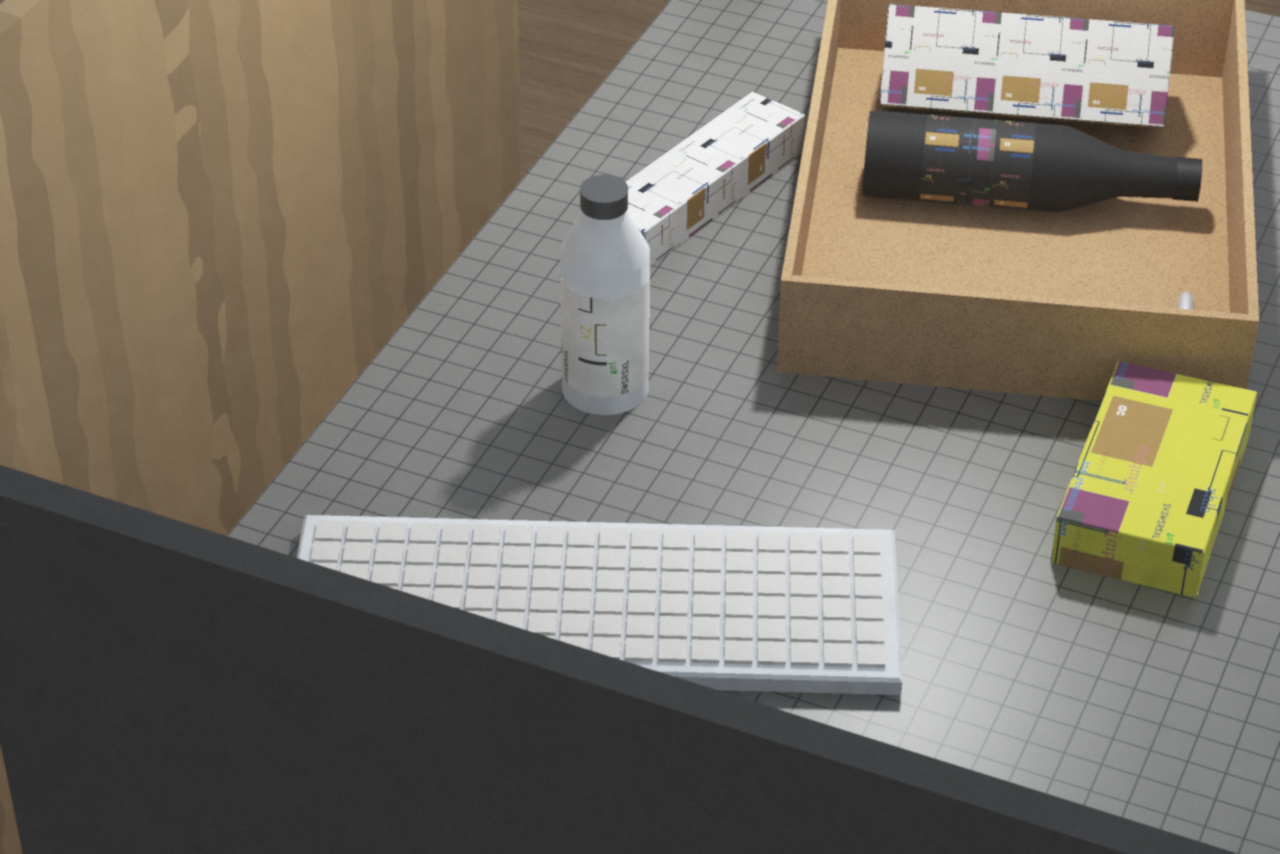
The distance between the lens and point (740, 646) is 1.6 m.
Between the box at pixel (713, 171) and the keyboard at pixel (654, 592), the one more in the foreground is the keyboard.
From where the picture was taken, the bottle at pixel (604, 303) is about 1.8 m away.
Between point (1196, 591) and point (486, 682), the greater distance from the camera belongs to point (1196, 591).
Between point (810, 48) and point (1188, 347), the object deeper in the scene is point (810, 48).
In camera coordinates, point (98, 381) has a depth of 2.0 m.
